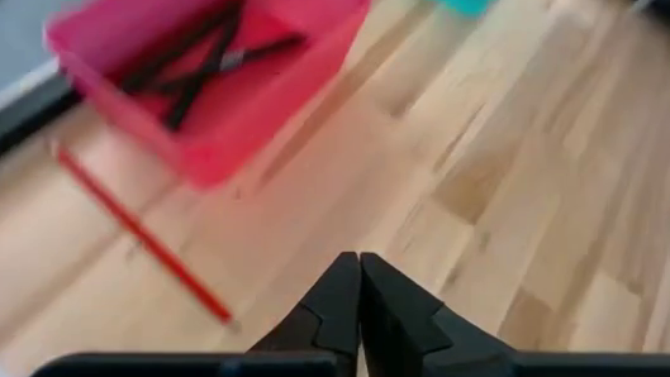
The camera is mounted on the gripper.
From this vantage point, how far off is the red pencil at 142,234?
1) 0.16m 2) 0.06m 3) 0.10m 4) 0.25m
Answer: 4
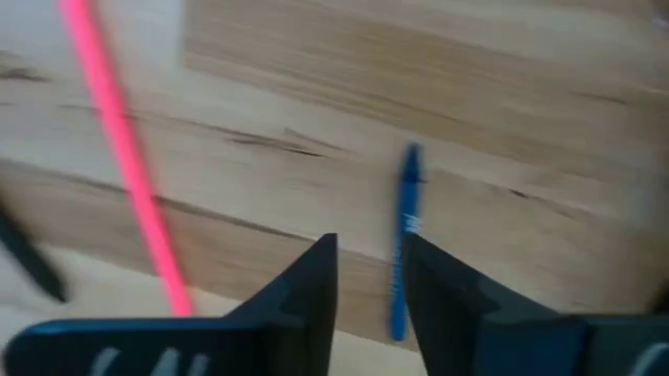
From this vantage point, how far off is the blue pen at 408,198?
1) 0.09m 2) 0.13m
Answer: 2
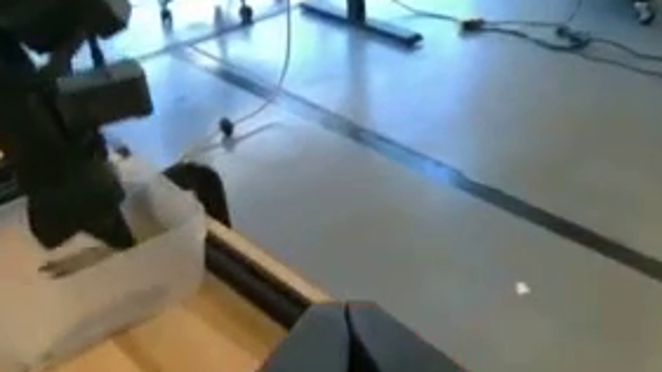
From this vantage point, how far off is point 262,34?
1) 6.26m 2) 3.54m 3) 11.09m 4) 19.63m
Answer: 2
